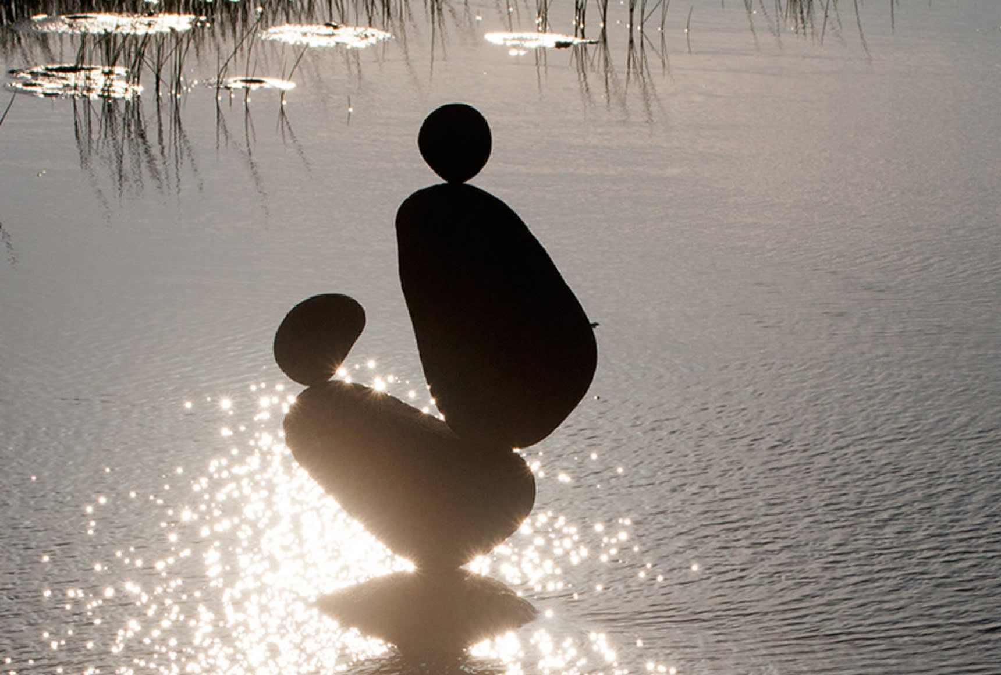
- The small round stone @ (318, 337) from the large oval stone @ (490, 316), distance? No need to be exact.
- Roughly 0.2m in a straight line.
- Depth to the small round stone @ (318, 337), please. No need to be exact.
- Its depth is about 2.3m.
- Depth-wise, which is further back, the elongated flat stone @ (408, 475) or the spot at pixel (808, 391)?
- The spot at pixel (808, 391) is more distant.
- How far off is the spot at pixel (85, 338) from whoever took this picture? No need to be exact.
- Approximately 3.0m.
